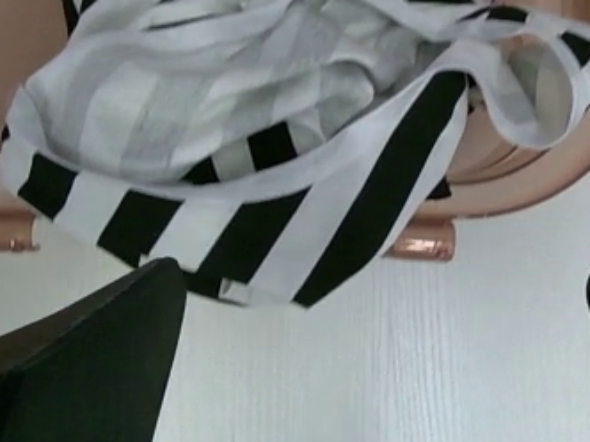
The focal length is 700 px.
Query: i need the depth for the spot at <558, 434>
Answer in centimetres.
Result: 41.8
Query: How much distance separates the camera from the spot at <196, 110>, in centimetres?
Result: 28.8
Query: Estimate the camera's range to the spot at <304, 0>. Answer in centimetres.
Result: 31.1
Query: checking depth order, the spot at <288, 375> or the spot at <48, 110> nearer the camera?
Result: spot at <48, 110>
Query: How far into the scene is the spot at <514, 80>, counting from the camera, in centimetres?
Result: 32.7
